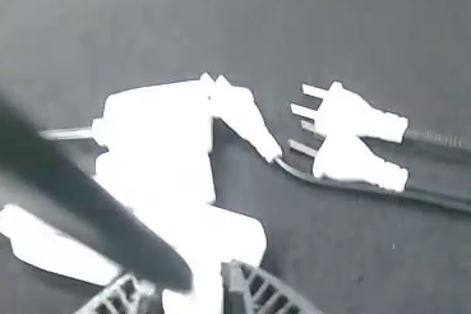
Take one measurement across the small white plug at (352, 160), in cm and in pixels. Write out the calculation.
True span ≈ 3.9 cm
Edges: (317, 154), (406, 170)
Span in pixels = √((406 - 317)² + (170 - 154)²) = 90 px
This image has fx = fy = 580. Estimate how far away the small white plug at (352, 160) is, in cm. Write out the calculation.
Depth = focal length × true span / span in pixels = 580 × 3.9 / 90 = 25.1 cm
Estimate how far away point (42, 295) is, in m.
0.255
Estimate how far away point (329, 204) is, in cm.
25.3
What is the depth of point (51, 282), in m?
0.257
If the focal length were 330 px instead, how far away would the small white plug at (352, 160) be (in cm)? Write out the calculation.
Depth = focal length × true span / span in pixels = 330 × 3.9 / 90 = 14.3 cm
